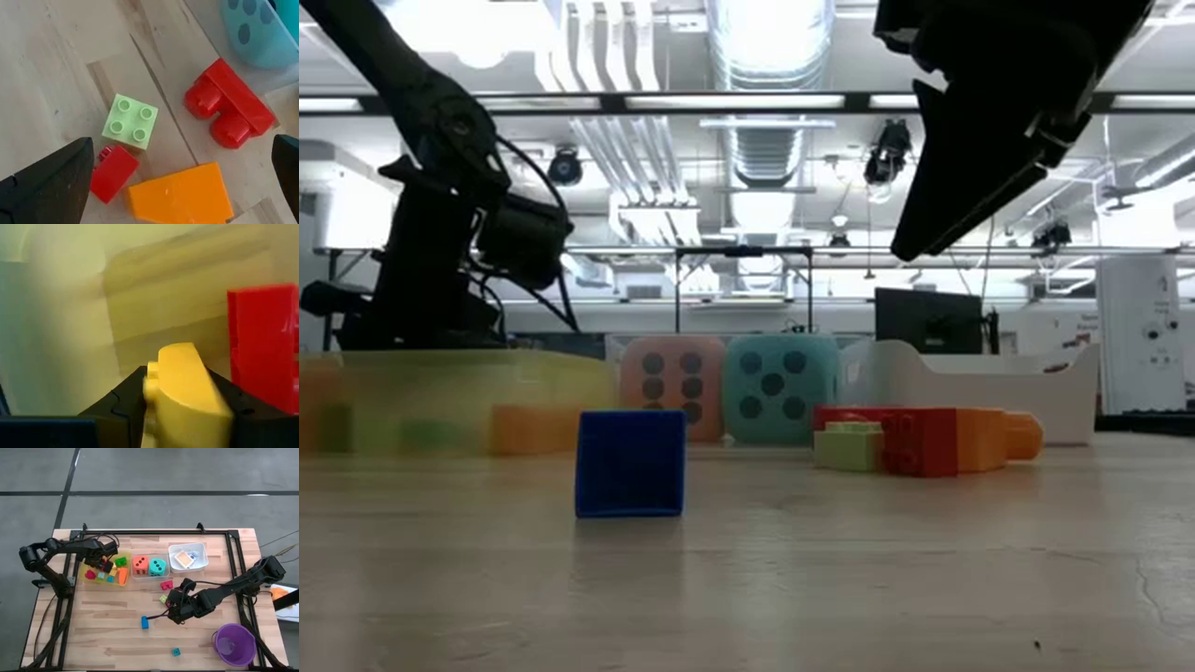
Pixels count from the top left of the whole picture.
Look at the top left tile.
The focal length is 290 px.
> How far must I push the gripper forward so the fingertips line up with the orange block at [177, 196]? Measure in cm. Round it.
Roughly 6 centimeters
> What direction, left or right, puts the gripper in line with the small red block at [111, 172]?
Left
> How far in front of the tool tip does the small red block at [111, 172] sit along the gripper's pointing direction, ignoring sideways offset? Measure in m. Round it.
Roughly 0.06 meters
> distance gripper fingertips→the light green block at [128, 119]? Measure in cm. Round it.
Roughly 10 centimeters
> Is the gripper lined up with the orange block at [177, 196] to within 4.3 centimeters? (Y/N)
N
